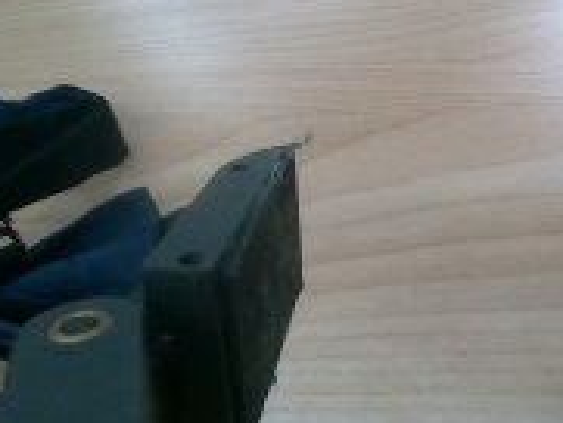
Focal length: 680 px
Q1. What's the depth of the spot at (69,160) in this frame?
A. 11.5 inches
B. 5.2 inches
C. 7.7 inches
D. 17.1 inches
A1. C

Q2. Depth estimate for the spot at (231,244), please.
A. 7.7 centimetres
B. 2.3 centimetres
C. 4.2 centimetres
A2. A

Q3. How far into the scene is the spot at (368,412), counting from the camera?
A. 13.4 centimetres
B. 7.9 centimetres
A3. A

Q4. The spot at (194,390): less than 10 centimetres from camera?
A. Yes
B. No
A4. A

